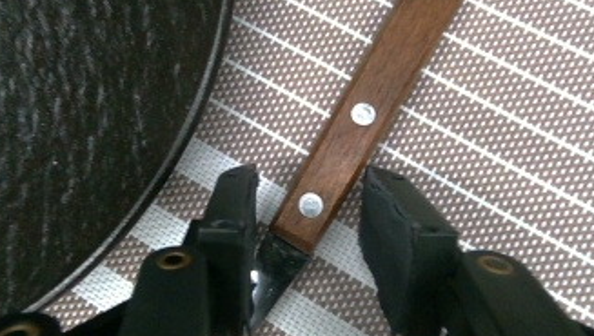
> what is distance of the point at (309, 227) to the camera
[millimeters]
approximately 86 millimeters
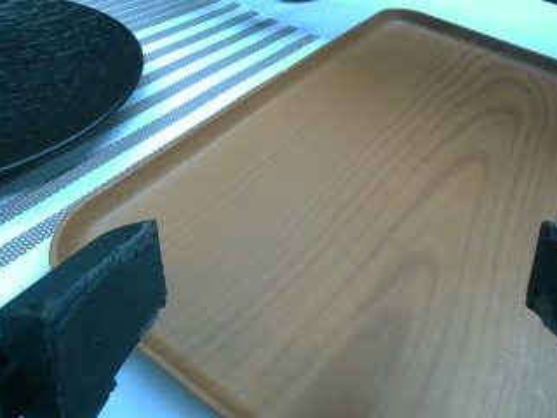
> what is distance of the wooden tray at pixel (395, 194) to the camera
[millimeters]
approximately 208 millimeters
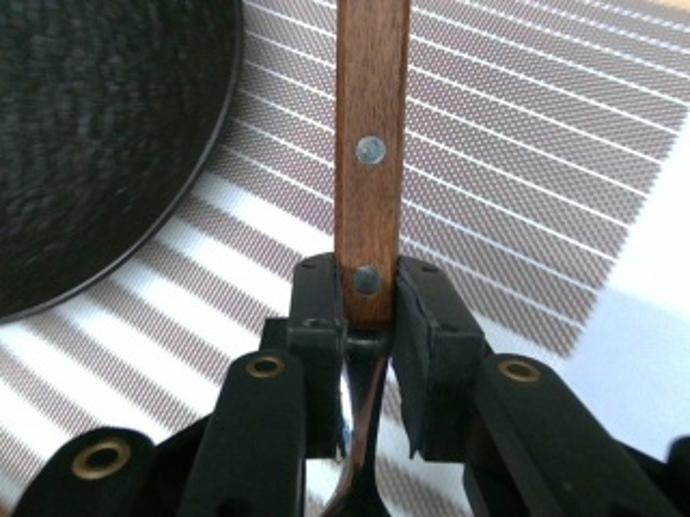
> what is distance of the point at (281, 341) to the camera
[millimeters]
approximately 80 millimeters
